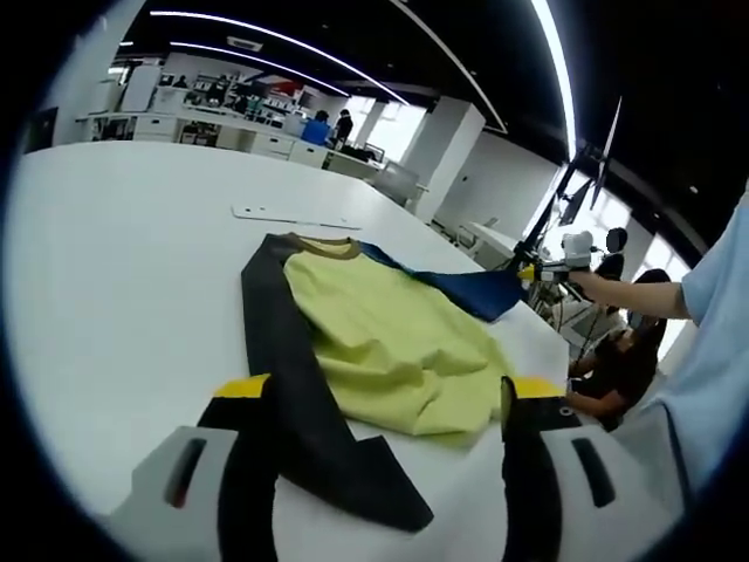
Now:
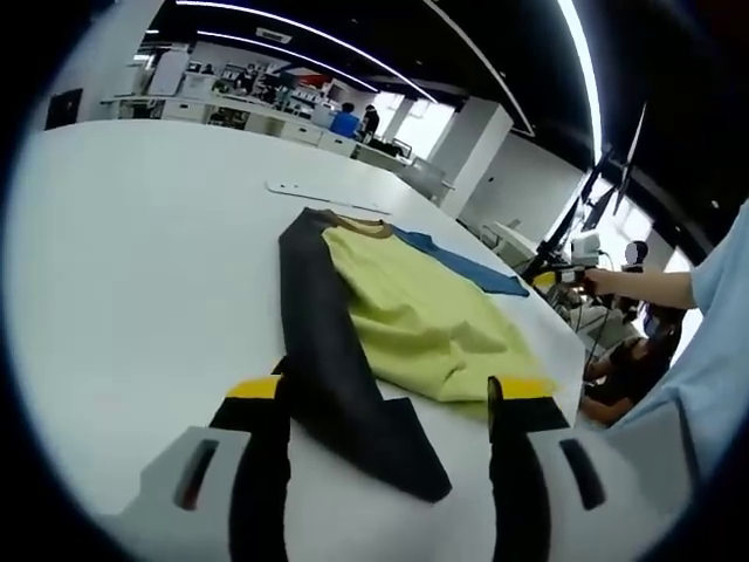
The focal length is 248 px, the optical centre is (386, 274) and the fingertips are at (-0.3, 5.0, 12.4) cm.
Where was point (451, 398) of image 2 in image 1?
[426, 431]
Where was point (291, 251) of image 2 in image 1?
[254, 287]
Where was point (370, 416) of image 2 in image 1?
[343, 455]
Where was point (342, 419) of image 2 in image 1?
[314, 460]
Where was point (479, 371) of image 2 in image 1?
[456, 397]
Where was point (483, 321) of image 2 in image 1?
[459, 342]
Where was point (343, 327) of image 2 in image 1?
[309, 365]
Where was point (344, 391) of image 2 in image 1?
[314, 431]
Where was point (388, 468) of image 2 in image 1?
[366, 505]
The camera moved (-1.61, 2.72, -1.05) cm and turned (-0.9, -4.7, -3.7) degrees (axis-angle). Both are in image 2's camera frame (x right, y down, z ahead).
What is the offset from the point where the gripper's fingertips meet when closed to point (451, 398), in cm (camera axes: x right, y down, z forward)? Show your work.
Match in image 1: (426, 431)
Lens distortion: too large to triangulate
Estimated depth: about 19.1 cm
Right of the camera: about 5.6 cm
Down from the camera: about 10.8 cm
From the fingertips = (right, down, depth) - fingertips = (5.6, 10.8, 19.1) - (-0.3, 5.0, 12.4) = (5.9, 5.8, 6.7) cm
Between the fingers? no
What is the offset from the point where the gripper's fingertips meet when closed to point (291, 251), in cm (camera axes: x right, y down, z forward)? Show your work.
Match in image 1: (254, 287)
Lens distortion: too large to triangulate
Estimated depth: about 24.3 cm
Right of the camera: about -9.8 cm
Down from the camera: about -2.5 cm
From the fingertips = (right, down, depth) - fingertips = (-9.8, -2.5, 24.3) - (-0.3, 5.0, 12.4) = (-9.5, -7.5, 11.9) cm
Between the fingers? no
